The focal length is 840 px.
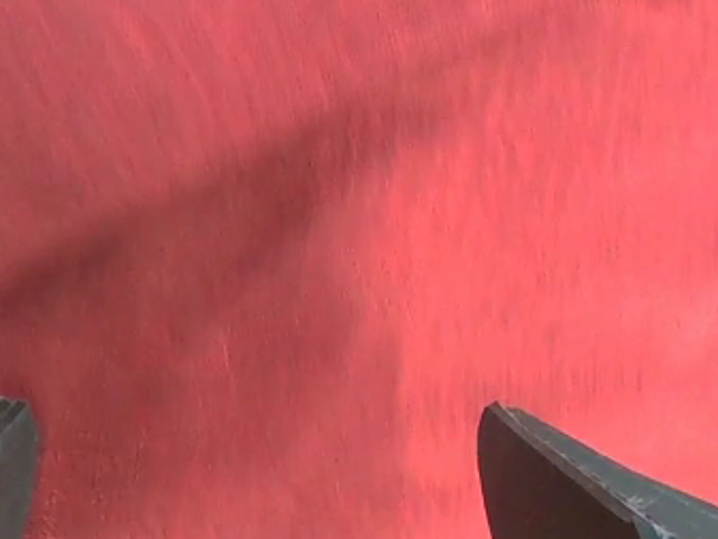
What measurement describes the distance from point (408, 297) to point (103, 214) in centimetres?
6.9

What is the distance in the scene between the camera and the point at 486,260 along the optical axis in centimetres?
19.7

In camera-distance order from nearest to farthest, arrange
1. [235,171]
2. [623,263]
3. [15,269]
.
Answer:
[15,269] < [235,171] < [623,263]

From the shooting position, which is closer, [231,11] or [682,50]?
[231,11]

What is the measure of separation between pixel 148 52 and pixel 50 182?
0.102ft

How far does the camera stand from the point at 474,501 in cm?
19.7

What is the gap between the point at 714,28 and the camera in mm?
230

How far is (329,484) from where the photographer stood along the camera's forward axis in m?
0.178

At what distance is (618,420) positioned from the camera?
8.59 inches

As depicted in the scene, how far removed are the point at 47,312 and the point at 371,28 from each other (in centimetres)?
8.9

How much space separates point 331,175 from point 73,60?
0.184 ft

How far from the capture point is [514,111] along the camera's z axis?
0.655 ft

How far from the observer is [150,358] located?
0.158 m

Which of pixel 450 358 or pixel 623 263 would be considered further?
pixel 623 263

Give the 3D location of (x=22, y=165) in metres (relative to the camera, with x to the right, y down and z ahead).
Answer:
(-0.060, -0.019, 0.146)

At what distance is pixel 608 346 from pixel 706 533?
129 millimetres

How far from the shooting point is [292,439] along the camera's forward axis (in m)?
0.174

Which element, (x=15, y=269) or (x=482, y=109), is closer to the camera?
(x=15, y=269)

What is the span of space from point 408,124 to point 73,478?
10.1cm

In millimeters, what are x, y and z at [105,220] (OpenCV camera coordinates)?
(-48, -9, 154)

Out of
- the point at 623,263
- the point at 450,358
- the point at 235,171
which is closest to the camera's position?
the point at 235,171

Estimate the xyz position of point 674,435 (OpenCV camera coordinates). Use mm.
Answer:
(83, 44, 228)

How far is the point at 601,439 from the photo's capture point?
0.216 m
